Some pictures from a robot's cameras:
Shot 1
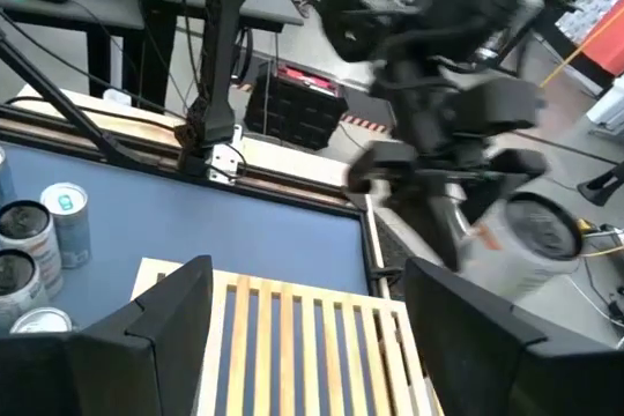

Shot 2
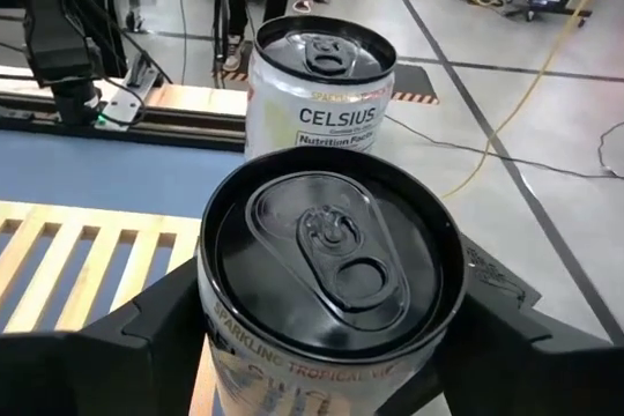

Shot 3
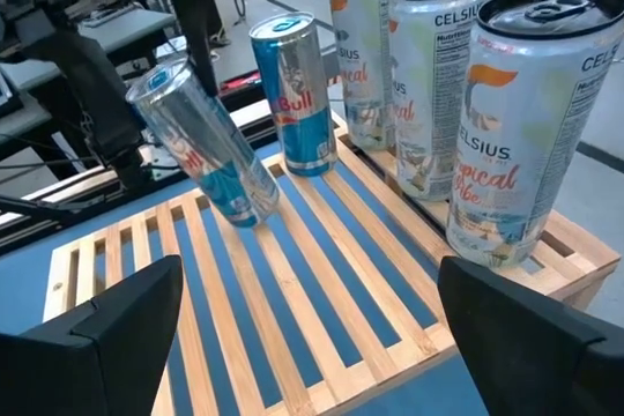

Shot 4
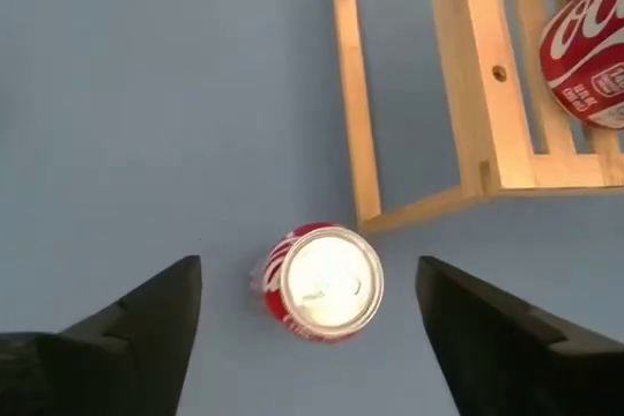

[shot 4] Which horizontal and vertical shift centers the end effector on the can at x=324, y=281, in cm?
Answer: 1 to the right, 3 down
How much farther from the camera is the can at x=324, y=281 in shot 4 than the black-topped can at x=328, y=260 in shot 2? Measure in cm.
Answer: 8
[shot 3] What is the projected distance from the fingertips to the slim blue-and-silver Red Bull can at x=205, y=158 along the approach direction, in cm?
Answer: 17
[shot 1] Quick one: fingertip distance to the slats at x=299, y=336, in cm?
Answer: 36
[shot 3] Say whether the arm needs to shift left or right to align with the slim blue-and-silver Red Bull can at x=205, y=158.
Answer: left
